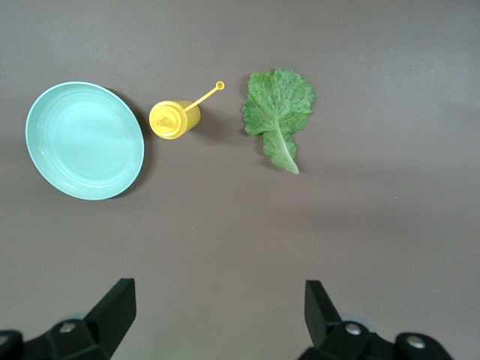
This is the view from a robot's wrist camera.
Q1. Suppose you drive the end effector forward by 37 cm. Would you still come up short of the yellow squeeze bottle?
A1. Nope

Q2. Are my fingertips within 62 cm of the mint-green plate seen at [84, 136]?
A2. Yep

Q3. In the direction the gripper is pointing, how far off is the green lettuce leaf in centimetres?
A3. 32.2

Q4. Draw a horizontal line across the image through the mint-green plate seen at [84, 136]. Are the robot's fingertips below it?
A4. Yep

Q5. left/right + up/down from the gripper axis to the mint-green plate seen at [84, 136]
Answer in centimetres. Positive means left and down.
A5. 25.7, -9.7

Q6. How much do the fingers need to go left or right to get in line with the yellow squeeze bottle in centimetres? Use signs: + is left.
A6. 7.0

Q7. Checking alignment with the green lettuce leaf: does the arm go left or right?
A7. right

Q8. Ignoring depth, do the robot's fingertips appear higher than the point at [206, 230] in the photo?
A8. Nope

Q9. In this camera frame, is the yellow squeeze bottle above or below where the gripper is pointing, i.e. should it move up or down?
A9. up

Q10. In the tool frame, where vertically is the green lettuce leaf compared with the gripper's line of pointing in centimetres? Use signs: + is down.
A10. -14.0

